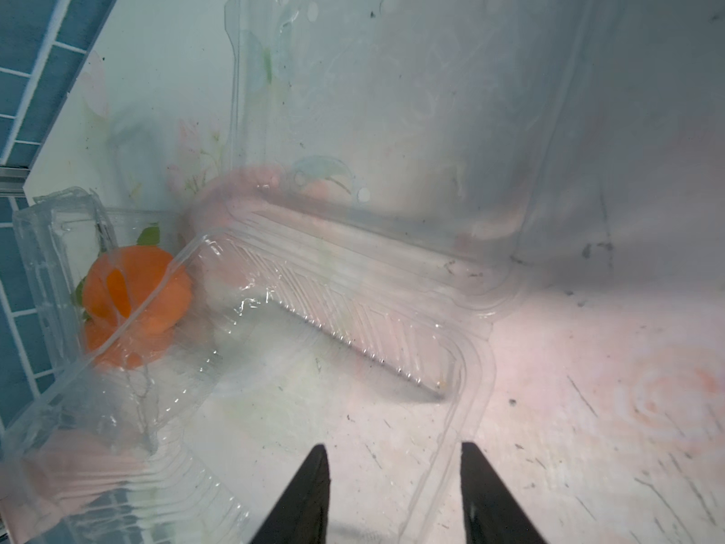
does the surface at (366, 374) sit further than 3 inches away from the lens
Yep
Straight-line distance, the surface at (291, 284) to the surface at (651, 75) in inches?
7.4
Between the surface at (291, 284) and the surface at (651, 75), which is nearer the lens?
surface at (651, 75)
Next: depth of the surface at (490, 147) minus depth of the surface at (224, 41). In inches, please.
-3.1
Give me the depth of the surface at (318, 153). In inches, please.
6.8
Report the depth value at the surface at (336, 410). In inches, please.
7.8
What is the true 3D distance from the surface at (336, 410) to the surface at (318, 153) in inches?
5.8
